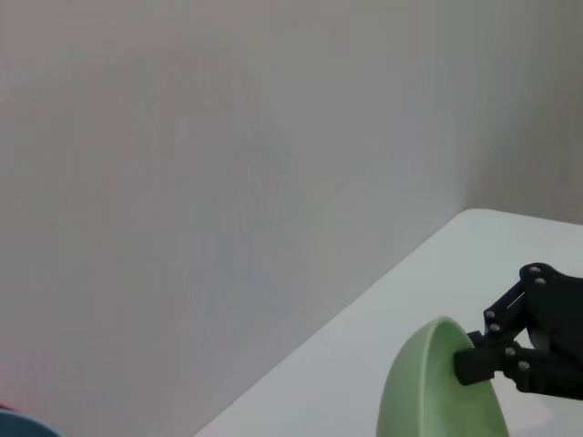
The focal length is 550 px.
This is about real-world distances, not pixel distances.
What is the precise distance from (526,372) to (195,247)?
0.289m

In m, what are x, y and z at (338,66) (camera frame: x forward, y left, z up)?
(0.562, -0.053, 0.157)

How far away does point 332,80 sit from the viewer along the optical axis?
0.561 meters

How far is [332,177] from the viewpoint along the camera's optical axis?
602 mm

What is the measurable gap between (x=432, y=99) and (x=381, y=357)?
1.070ft

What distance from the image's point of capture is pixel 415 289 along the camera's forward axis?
0.696m

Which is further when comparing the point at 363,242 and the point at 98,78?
the point at 363,242

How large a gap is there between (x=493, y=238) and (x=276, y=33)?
0.448 m

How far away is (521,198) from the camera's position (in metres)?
0.991

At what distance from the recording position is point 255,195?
525mm

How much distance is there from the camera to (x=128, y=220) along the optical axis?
435mm

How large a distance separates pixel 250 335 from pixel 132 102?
0.890ft

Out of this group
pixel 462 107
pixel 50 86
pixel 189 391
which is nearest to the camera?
pixel 50 86

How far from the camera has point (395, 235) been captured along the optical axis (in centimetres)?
72.3

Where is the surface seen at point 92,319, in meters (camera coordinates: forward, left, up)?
(0.434, 0.150, -0.077)

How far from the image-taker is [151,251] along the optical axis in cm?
45.7

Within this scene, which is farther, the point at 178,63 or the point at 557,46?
the point at 557,46

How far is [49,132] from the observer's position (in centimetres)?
37.4

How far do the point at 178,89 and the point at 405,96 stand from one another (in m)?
0.321

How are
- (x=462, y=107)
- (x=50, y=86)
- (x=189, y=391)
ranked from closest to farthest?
(x=50, y=86), (x=189, y=391), (x=462, y=107)

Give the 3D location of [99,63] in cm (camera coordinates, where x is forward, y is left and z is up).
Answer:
(38.5, 12.8, 10.9)

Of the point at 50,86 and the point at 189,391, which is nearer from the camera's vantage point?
the point at 50,86

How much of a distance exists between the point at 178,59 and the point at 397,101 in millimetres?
307
